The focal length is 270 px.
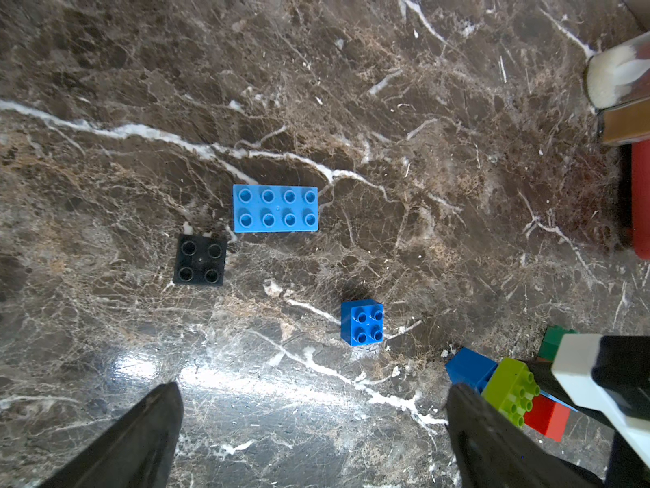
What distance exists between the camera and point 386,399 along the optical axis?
27.3 centimetres

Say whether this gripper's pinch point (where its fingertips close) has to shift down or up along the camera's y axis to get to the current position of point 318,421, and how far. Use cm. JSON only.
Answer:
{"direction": "down", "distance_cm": 9.9}

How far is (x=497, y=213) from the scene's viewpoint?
1.048ft

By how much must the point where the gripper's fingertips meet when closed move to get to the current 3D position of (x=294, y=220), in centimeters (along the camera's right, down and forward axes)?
(-1.8, -6.7, 10.8)

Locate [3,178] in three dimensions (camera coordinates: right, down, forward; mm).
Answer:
(-194, -37, 153)

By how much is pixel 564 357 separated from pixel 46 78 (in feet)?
1.168

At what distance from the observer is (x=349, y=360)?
254mm

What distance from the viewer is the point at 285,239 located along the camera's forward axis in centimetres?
22.4

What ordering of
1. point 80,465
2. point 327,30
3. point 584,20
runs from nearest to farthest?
point 80,465, point 327,30, point 584,20

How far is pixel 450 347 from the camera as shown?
303mm

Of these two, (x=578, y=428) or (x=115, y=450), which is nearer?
(x=115, y=450)

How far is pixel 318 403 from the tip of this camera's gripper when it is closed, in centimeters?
17.1

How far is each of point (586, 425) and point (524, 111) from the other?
0.427 metres

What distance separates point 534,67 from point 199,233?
405 millimetres

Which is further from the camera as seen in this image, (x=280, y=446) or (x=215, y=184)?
(x=280, y=446)

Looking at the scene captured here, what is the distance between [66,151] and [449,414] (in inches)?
9.64

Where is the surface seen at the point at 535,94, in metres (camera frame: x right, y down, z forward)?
(0.246, -0.165, 0.334)

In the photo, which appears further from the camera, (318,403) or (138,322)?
(318,403)

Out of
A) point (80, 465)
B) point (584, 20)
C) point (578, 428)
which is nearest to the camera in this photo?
point (80, 465)

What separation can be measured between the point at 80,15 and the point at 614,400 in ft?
1.235

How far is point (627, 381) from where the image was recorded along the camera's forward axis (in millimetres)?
147

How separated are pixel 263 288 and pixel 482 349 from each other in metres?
0.265

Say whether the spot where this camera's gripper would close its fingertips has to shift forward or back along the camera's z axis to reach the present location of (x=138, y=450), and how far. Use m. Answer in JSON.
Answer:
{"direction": "back", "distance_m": 0.024}

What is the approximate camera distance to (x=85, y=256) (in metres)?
0.171

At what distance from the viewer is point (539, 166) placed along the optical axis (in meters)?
0.344

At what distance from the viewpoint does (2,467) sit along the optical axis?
160mm

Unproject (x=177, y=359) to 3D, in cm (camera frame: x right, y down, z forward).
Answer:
(-11.0, 8.0, 19.7)
